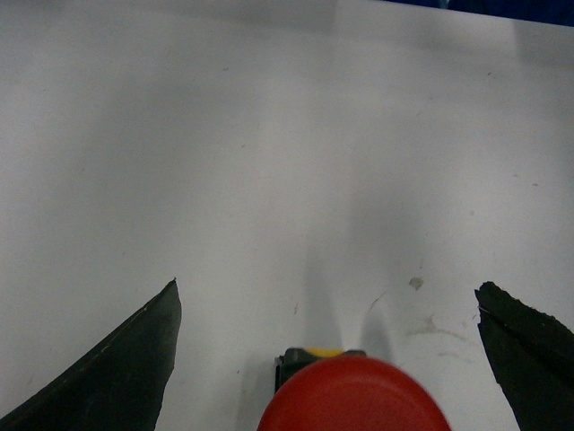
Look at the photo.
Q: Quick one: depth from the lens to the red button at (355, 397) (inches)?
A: 2.6
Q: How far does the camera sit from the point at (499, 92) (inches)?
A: 7.8
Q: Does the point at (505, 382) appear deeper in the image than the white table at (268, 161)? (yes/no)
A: no
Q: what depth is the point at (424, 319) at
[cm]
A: 14.4
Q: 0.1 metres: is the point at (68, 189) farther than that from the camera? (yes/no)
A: yes
